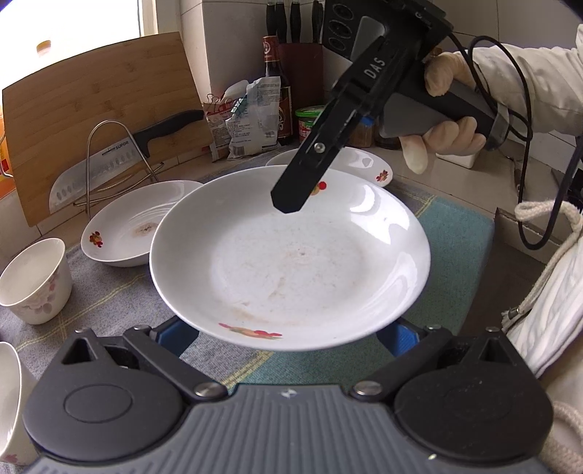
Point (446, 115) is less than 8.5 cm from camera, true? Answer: No.
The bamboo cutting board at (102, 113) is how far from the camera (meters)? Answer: 0.310 m.
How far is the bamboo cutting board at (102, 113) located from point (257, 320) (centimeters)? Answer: 40.4 cm.
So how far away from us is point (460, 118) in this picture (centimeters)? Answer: 15.1 cm.
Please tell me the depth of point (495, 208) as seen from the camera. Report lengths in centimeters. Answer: 33.4 cm.
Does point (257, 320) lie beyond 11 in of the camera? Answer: No.
